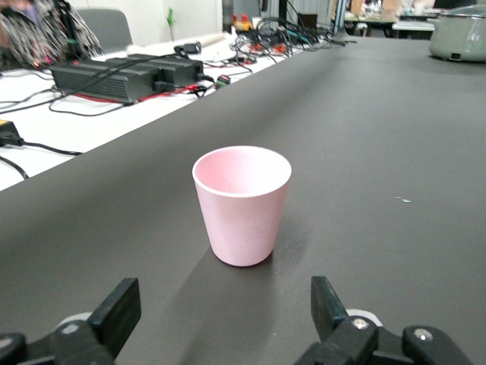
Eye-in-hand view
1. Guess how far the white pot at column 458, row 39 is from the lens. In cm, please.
98.8 cm or so.
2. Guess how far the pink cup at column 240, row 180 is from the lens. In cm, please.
26.3 cm or so.
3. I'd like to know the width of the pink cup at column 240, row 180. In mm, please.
Just about 65 mm.
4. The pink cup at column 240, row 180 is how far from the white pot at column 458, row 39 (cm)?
Roughly 113.4 cm in a straight line.
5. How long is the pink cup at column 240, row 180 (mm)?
Maybe 100 mm.
